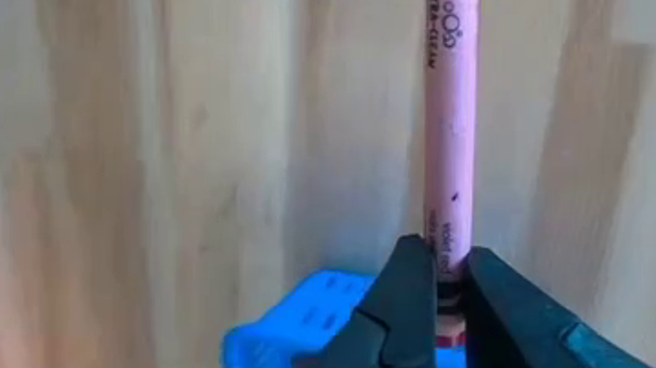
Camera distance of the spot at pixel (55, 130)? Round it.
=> 9 inches.
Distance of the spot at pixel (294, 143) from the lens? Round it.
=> 8 inches or so.
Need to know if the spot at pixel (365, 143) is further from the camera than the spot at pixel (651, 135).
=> Yes.
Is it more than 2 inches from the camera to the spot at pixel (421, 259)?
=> Yes.
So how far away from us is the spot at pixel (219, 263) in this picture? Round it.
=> Depth: 10 inches.
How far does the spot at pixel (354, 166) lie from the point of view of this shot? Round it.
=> Looks like 8 inches.
